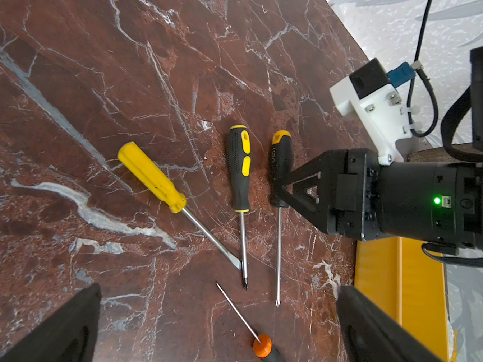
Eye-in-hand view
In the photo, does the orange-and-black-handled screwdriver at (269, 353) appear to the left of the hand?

No

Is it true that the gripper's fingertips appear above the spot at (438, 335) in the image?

Yes

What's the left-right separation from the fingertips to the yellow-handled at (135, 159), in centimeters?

6.2 cm left

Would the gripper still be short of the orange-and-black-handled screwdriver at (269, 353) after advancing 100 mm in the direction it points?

No

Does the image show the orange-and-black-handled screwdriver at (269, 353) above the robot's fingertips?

No

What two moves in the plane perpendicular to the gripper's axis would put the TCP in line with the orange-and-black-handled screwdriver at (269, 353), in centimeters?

5.1 cm right; 17.0 cm down

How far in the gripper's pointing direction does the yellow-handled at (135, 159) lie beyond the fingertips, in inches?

4.1 in

